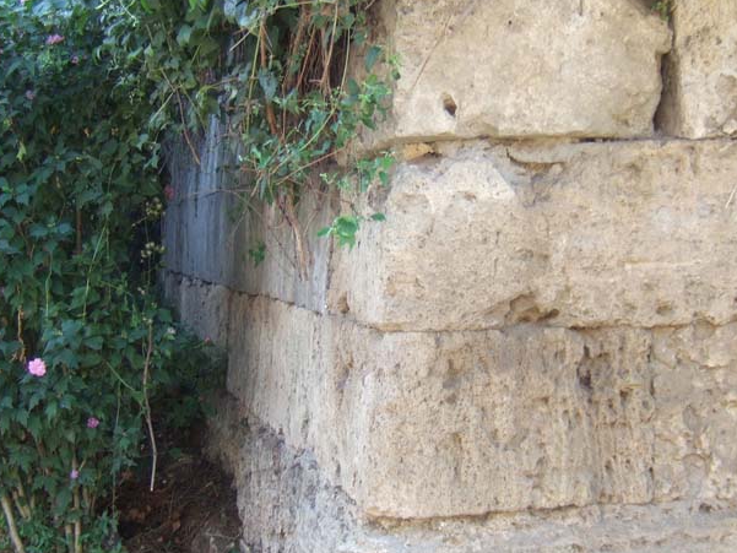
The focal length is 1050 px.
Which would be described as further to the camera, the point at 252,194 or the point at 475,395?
the point at 252,194

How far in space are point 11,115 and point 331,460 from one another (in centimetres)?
174

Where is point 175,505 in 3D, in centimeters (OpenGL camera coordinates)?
(-83, -100, -456)

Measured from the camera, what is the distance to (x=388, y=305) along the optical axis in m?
2.62

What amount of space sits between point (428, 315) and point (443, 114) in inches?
19.7

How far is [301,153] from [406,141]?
322mm

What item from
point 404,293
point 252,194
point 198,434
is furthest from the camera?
point 198,434

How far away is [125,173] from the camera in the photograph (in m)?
3.92

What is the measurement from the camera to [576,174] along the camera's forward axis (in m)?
2.70

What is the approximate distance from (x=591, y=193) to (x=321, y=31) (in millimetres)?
842

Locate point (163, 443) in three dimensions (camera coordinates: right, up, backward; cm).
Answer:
(-90, -73, -464)

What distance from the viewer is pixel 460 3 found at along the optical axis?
8.58 ft

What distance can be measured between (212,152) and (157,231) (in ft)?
4.18

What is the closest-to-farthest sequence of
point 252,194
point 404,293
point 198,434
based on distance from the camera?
point 404,293, point 252,194, point 198,434

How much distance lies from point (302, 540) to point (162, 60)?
1530 millimetres

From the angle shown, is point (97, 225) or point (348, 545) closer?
point (348, 545)

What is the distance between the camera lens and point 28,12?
3.76m

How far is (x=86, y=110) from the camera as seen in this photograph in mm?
3921

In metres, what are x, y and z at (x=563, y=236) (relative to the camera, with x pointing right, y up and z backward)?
(0.50, 0.10, -2.70)

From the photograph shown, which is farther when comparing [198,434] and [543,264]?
[198,434]

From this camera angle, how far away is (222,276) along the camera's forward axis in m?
4.60

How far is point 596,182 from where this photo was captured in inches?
107

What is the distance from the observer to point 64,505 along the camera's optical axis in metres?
4.02
